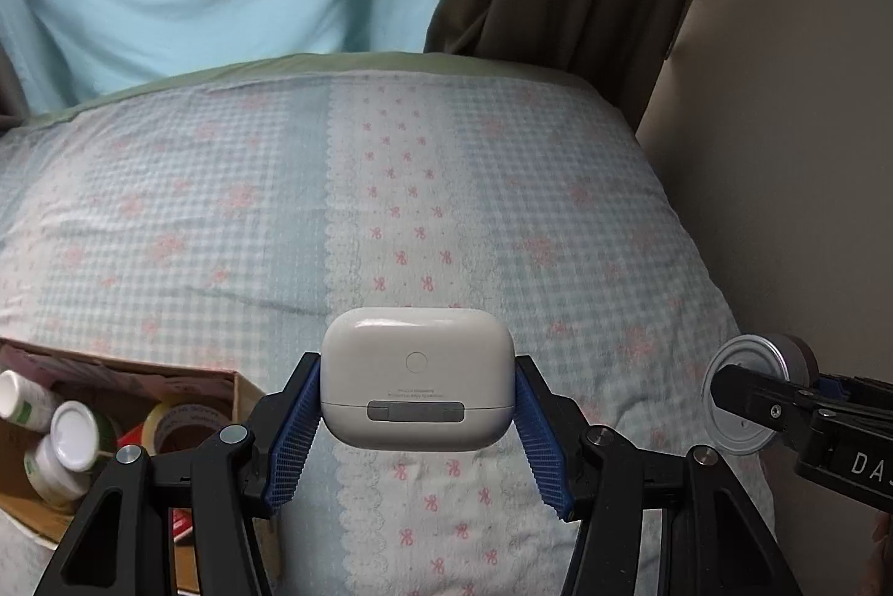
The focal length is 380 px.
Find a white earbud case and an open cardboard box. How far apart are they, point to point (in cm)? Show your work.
White earbud case: at (416, 385), depth ≈ 9.9 cm
Open cardboard box: at (110, 382), depth ≈ 25.4 cm
Difference across the image ≈ 29.7 cm
Depth difference = 25.4 - 9.9 = 15.5 cm
Total distance = √(difference across the image² + depth difference²) = √(29.7² + 15.5²) = 33.5 cm
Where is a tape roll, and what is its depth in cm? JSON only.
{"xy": [178, 423], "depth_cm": 25.2}
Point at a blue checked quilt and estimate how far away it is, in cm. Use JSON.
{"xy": [203, 233], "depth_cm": 38.9}
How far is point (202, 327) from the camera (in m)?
0.337
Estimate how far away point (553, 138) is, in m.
0.522
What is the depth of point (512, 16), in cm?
57.4
